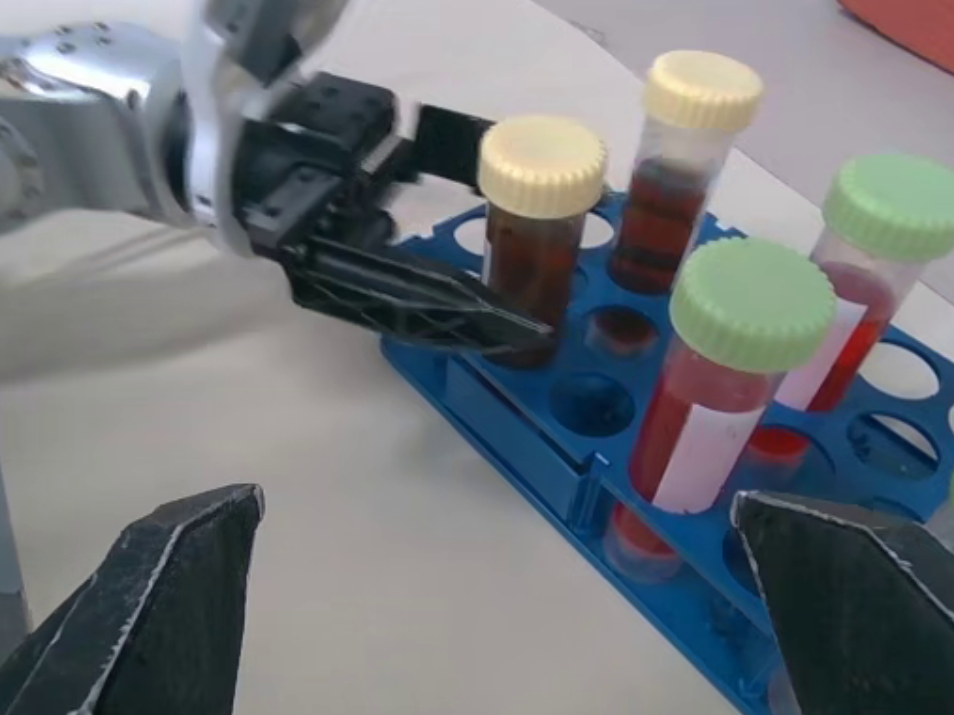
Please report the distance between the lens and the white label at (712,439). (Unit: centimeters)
~19.0 cm.
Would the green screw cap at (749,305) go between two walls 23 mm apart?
Nope.
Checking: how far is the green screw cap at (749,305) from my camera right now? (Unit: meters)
~0.163 m.
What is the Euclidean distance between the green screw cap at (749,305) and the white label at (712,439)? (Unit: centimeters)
~4.0 cm.
